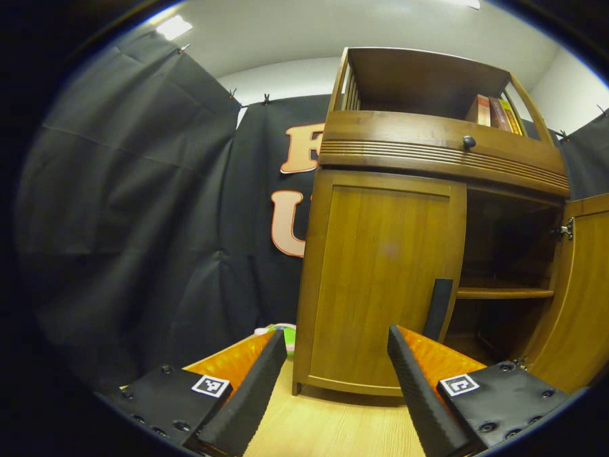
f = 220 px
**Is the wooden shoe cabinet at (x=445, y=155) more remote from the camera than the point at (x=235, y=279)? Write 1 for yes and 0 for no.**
0

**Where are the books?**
On the cabinet's top shelf

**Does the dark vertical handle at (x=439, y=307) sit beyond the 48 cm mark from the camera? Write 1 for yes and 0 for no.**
0

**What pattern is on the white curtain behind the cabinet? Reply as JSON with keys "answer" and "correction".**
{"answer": null, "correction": "The curtain behind the cabinet is black, not white, and looks plain apart from the letters on it."}

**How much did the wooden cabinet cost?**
Can't tell from the photo

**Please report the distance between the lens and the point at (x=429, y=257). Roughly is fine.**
32 cm.

